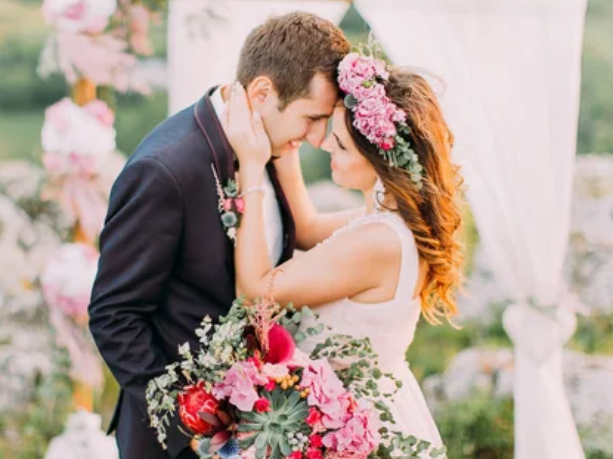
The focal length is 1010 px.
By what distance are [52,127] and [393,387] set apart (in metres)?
1.57

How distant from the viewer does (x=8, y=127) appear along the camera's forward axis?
8034mm

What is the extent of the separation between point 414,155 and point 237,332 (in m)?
0.67

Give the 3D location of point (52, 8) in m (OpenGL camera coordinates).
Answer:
(-0.86, 0.75, -3.42)

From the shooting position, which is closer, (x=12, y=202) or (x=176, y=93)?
(x=176, y=93)

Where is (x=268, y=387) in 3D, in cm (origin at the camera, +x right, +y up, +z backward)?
(-9, -37, -233)

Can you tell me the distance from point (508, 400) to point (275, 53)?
11.2 feet

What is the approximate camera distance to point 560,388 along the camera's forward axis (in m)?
3.64

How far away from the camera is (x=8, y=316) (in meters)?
5.27

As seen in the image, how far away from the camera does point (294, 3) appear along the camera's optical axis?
3.78 metres

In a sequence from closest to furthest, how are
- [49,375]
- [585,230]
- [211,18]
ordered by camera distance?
1. [211,18]
2. [49,375]
3. [585,230]

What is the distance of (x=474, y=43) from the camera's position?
11.1ft

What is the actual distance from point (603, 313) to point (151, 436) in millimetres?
3939

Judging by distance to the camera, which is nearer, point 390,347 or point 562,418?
point 390,347

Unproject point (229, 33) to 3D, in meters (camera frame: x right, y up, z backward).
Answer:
(-0.27, 0.70, -3.60)

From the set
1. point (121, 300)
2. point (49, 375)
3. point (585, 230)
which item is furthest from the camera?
point (585, 230)

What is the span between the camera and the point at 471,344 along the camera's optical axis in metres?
6.29

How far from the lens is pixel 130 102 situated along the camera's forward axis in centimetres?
797

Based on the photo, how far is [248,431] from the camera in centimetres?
236

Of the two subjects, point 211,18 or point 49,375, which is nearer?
point 211,18

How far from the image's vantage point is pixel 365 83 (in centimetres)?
256

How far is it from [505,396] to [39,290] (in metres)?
2.60

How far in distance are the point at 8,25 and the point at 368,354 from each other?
6572mm
